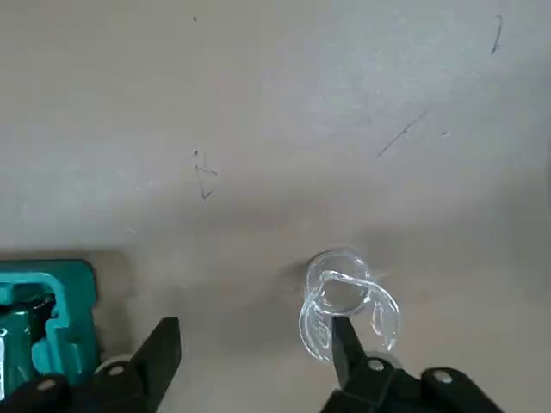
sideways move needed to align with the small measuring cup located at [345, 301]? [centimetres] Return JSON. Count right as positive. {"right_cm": 5.5}
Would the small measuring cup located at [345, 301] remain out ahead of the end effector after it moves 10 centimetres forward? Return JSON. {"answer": false}
